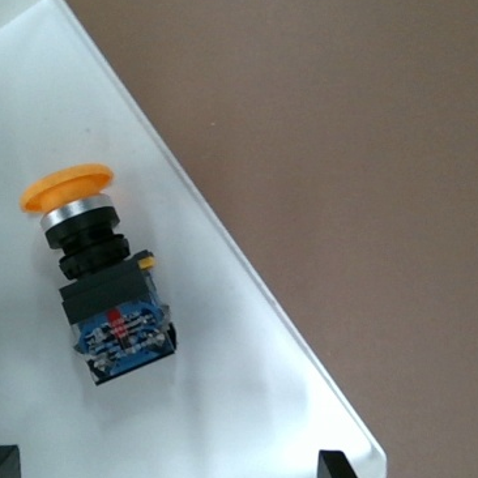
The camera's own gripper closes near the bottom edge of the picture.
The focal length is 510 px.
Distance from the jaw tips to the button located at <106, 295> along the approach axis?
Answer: Approx. 3.2 cm.
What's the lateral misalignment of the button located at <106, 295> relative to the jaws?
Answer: Just about 2.6 cm to the left.
